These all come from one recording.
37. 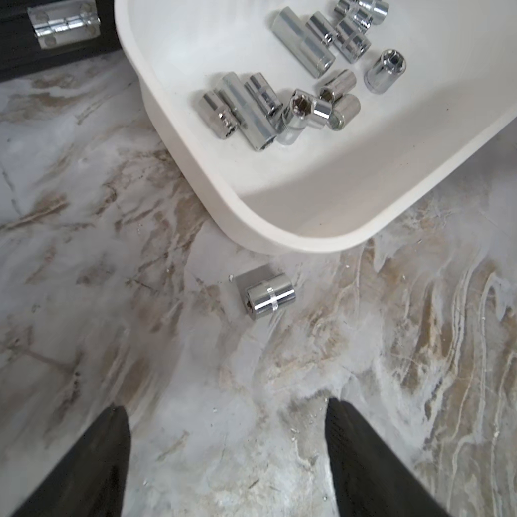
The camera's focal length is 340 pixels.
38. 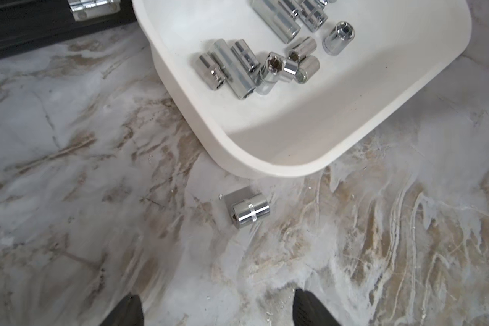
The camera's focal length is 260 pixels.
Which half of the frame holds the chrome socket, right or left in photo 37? right
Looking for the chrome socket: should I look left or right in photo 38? right
